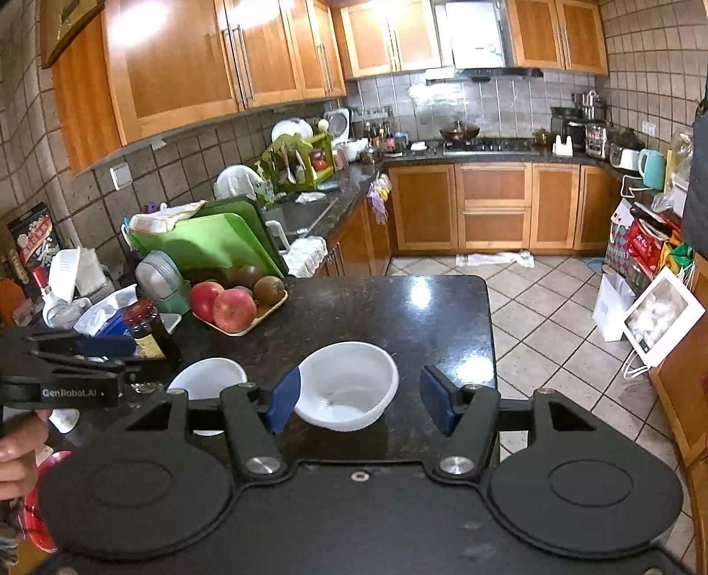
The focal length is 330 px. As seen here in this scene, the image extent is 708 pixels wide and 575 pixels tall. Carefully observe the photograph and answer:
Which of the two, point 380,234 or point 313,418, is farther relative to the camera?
point 380,234

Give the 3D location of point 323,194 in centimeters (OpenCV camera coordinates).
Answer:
(-21.0, -50.6, 170.0)

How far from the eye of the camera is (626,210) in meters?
1.597

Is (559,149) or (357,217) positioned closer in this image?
(357,217)

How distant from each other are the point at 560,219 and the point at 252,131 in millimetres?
2242

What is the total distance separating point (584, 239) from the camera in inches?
86.53

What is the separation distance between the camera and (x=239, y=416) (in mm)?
74

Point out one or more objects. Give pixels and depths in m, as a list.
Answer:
- smooth bowl [348,385]: 0.424 m
- ribbed bowl [208,376]: 0.430 m
- fruit tray [241,305]: 0.535 m
- dark counter [390,305]: 0.571 m

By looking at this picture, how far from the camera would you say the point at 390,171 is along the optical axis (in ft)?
7.605

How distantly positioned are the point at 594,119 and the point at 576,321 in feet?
5.314

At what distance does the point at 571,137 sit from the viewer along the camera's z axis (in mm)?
1949

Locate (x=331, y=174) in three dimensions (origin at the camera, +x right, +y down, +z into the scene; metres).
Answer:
(-0.213, -0.766, 2.103)

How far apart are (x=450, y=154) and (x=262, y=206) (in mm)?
1351

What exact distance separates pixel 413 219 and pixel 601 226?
5.083ft

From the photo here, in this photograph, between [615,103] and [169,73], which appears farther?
[615,103]

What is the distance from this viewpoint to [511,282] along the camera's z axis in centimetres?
220.2

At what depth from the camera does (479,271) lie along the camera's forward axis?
2.390 meters

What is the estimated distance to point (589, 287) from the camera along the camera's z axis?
197.6cm
